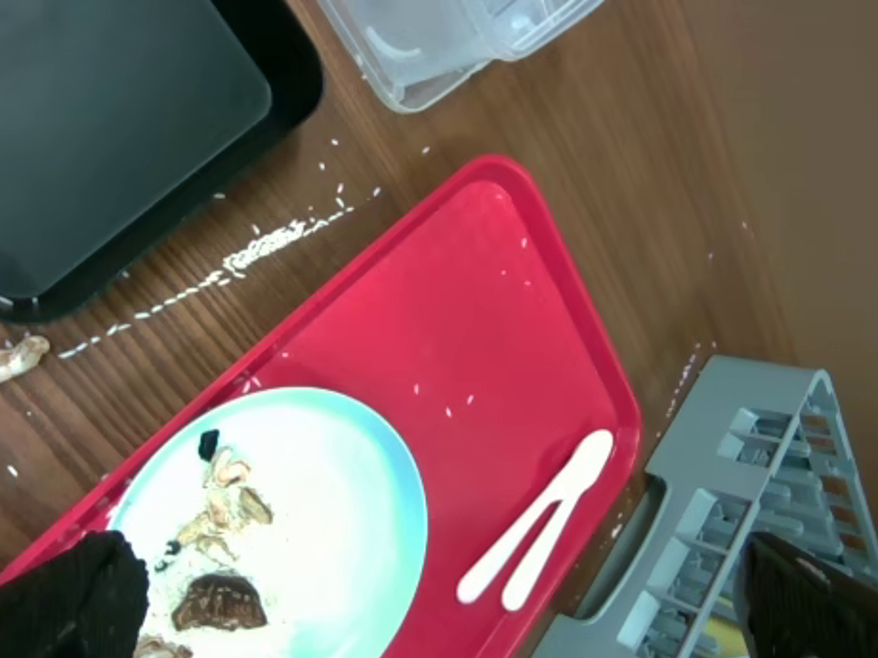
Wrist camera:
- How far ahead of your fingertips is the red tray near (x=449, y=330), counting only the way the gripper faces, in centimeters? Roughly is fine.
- around 30 centimeters
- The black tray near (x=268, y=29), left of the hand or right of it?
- left
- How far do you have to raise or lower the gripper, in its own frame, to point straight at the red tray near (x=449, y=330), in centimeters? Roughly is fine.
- down 10 centimeters
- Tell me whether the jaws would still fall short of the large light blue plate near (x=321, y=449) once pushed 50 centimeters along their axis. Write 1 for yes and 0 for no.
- 0
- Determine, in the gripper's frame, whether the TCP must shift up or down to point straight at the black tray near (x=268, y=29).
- up
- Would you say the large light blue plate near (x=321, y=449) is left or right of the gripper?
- left
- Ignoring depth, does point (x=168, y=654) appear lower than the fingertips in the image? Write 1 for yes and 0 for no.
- 1
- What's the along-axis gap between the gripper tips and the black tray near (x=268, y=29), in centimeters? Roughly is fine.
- around 26 centimeters
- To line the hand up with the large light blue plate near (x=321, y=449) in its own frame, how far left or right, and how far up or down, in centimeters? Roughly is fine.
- left 7 centimeters and down 13 centimeters
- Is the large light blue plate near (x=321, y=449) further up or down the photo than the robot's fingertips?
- up
